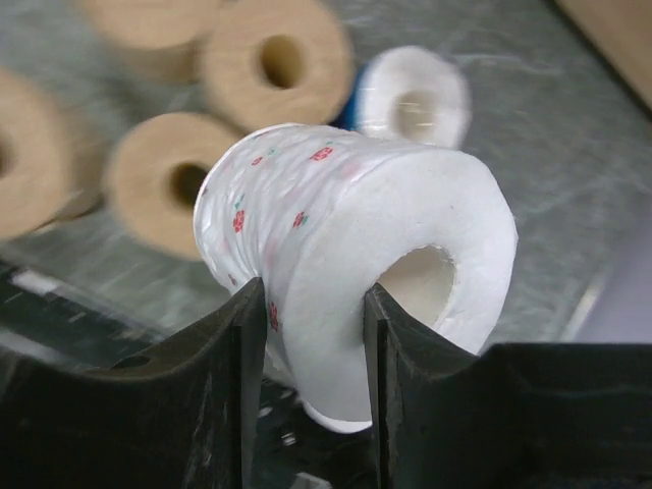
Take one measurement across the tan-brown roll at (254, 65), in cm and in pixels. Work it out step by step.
Actual size ≈ 11.6 cm
Edge pixels: (201, 65), (352, 65)
Apparent size = 352 - 201 = 151 px
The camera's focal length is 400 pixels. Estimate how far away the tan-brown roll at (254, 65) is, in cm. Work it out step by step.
Distance = focal length * actual size / apparent size = 400 * 11.6 / 151 = 30.7 cm
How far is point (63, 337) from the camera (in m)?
0.38
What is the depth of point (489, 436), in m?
0.04
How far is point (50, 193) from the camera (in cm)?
26.7
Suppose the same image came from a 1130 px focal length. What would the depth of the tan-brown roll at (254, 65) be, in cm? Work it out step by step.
Distance = focal length * actual size / apparent size = 1130 * 11.6 / 151 = 86.8 cm
